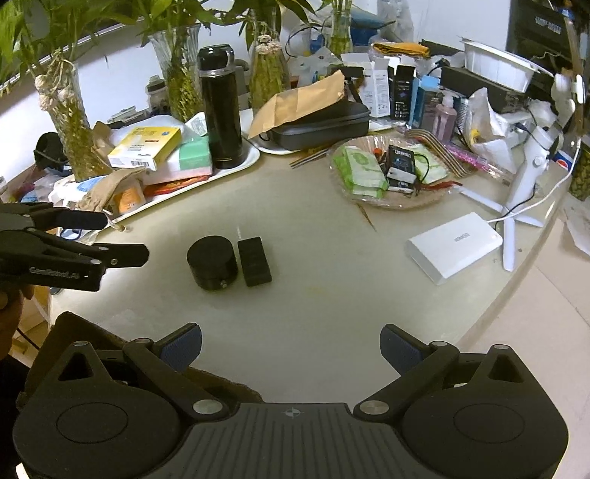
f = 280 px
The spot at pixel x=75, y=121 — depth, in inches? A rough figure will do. 16
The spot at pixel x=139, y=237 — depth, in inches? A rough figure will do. 16
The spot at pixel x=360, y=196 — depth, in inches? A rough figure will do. 17
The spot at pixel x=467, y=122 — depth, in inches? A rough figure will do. 21
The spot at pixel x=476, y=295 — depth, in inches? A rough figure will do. 13
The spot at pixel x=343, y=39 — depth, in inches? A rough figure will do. 26
